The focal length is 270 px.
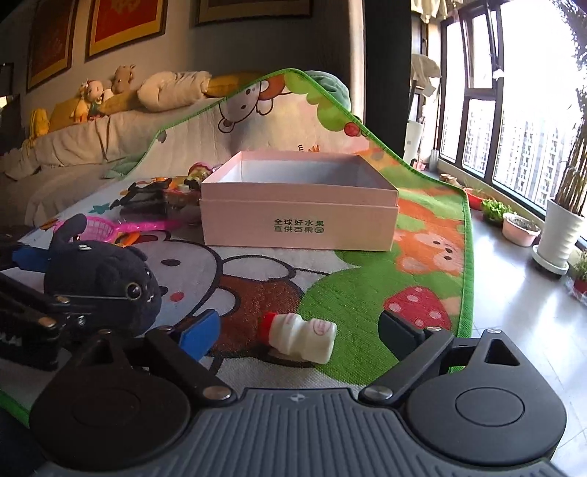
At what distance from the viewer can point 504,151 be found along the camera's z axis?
2011 mm

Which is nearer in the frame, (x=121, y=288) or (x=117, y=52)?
(x=121, y=288)

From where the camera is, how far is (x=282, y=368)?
6.12 inches

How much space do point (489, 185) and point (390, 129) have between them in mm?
1798

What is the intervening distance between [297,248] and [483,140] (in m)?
3.090

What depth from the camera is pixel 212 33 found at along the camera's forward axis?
1180 millimetres

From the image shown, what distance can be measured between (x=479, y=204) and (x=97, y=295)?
2562 millimetres

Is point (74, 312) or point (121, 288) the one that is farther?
point (121, 288)

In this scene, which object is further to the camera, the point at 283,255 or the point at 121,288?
the point at 283,255

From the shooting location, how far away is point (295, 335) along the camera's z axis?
0.498 ft

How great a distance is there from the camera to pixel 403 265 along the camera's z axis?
0.263m

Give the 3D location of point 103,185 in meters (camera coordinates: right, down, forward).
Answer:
(-0.727, -0.234, 0.817)

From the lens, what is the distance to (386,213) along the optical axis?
0.856 feet

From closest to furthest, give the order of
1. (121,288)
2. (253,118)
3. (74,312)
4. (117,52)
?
(74,312) → (121,288) → (253,118) → (117,52)

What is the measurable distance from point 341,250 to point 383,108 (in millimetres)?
1121

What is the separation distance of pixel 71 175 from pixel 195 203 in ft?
4.064

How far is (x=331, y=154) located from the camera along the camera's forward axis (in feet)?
1.370

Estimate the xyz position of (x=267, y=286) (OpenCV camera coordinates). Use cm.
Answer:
(-2.6, 3.2, 22.7)

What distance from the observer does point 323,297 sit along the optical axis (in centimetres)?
21.8

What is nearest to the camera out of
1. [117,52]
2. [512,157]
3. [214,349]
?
[214,349]

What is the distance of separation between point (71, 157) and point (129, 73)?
26.33 inches

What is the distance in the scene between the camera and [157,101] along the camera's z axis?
111.2 cm

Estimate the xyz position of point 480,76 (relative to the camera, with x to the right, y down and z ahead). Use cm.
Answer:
(199.6, -187.5, 205.1)
